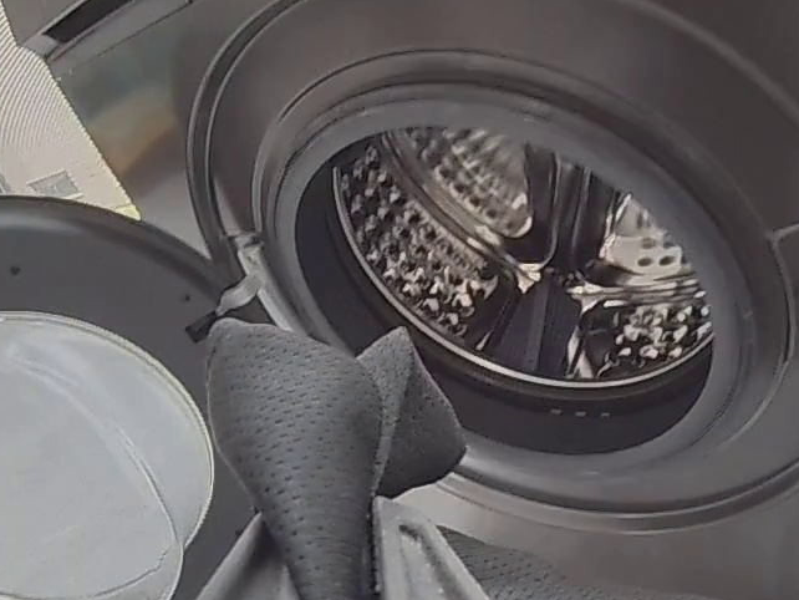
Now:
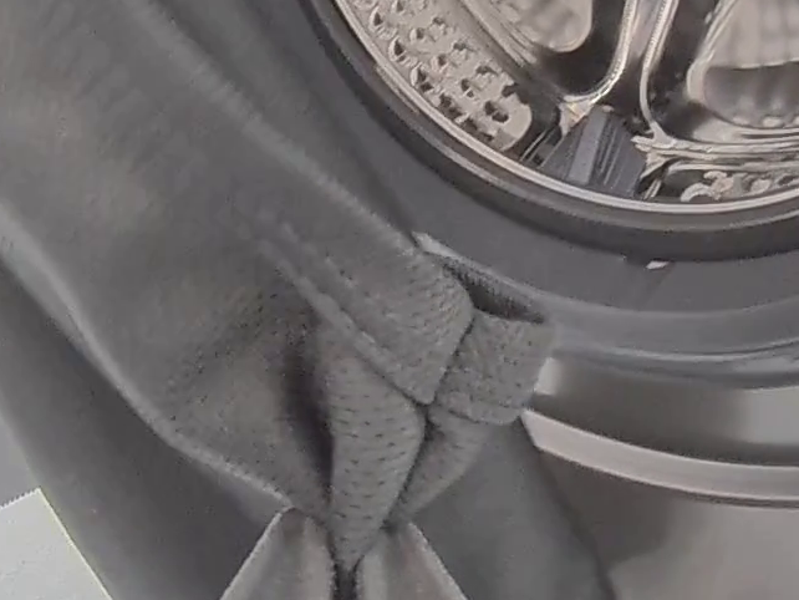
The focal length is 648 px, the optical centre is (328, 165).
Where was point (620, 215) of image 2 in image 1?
[555, 391]
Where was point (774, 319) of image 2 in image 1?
[624, 456]
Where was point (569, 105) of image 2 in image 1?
[523, 270]
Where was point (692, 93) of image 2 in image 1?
[607, 261]
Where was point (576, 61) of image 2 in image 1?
[524, 242]
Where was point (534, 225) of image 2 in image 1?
[509, 403]
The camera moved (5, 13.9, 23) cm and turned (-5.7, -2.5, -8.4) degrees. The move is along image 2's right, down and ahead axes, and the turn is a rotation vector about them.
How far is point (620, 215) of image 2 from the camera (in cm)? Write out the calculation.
Same point in image 1: (555, 391)
Lens distortion: too large to triangulate
Estimated depth ≈ 27.4 cm
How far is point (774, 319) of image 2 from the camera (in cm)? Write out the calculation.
Same point in image 1: (624, 456)
Lens distortion: too large to triangulate
Estimated depth ≈ 17.5 cm
